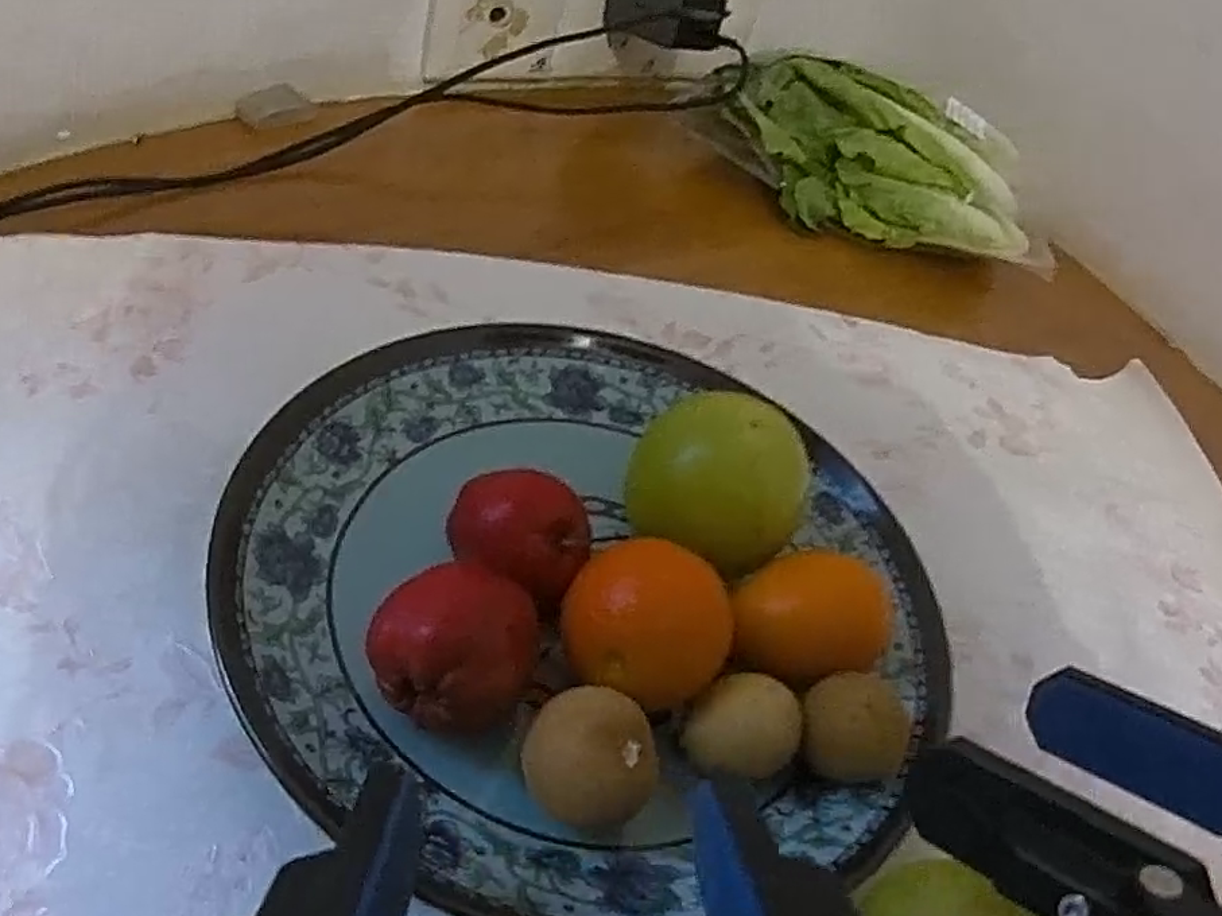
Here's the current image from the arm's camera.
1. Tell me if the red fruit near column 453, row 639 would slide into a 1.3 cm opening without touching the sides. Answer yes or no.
No.
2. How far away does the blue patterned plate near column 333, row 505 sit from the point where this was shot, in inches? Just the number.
7.6
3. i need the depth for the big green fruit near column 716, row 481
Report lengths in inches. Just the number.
7.1
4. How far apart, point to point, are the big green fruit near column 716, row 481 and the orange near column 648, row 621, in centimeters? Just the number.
4.1
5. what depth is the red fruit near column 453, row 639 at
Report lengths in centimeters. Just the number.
14.7
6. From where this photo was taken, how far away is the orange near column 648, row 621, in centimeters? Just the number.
15.7
